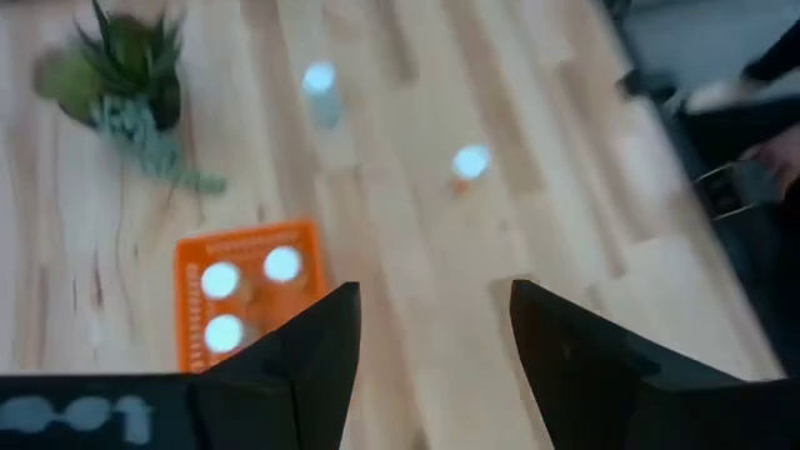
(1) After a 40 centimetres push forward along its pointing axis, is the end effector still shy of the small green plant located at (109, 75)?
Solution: no
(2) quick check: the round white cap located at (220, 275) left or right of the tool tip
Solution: left
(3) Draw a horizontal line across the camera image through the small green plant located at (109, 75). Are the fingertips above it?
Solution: no
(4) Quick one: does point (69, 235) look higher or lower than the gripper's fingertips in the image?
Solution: higher
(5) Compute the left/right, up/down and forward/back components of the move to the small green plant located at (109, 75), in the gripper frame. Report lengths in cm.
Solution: left: 25.1; up: 6.2; forward: 25.3
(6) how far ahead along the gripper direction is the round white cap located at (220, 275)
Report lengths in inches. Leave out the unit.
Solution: 7.0
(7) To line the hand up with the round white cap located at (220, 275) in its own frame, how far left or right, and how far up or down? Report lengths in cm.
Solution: left: 14.8; down: 8.1
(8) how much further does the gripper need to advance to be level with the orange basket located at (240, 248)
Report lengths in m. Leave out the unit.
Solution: 0.199
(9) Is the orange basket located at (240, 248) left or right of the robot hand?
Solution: left
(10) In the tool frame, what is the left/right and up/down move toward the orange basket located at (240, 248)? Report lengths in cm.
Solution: left: 13.9; down: 6.8
